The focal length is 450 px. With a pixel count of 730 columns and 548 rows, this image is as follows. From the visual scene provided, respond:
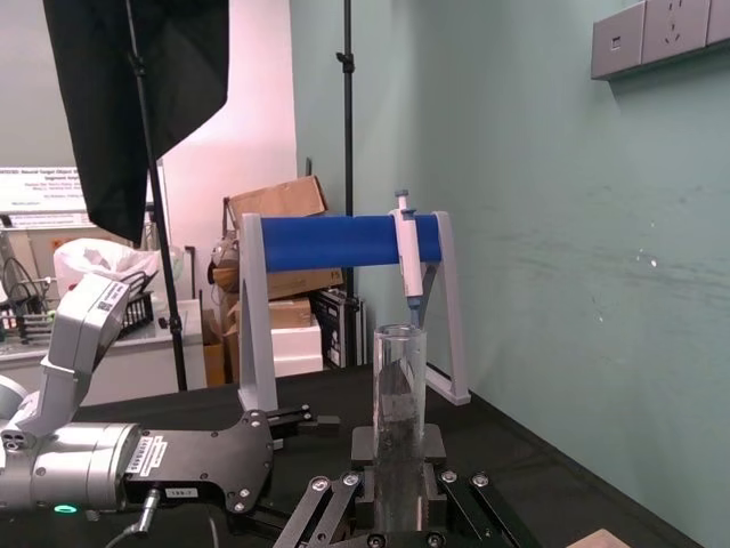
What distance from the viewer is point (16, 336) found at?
1.144 meters

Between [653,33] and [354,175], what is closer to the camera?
[653,33]

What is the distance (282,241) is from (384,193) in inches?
40.99

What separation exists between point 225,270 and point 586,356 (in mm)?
1642

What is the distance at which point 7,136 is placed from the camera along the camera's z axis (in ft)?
7.405

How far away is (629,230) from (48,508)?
806 millimetres

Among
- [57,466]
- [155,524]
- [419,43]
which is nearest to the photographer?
[57,466]

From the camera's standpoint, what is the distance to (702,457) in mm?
658

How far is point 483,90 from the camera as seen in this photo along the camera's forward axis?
1033 millimetres

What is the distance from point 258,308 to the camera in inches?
21.06

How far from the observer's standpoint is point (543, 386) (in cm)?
94.3

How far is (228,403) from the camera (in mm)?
653

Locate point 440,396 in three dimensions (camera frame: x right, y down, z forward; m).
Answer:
(0.108, 0.176, 0.683)

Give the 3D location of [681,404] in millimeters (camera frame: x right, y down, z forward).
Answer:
(475, 188, 678)

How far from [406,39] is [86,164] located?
93.2cm

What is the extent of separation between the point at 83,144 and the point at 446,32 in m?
0.898

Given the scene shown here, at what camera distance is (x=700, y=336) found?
642mm

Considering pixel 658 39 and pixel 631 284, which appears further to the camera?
pixel 631 284

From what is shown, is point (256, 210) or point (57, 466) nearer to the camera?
point (57, 466)

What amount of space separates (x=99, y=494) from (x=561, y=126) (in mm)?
876

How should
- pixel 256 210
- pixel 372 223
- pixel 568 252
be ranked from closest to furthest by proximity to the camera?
pixel 372 223
pixel 568 252
pixel 256 210

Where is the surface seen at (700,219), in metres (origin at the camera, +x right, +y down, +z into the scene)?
(0.468, -0.087, 0.628)

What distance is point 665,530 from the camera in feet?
1.336
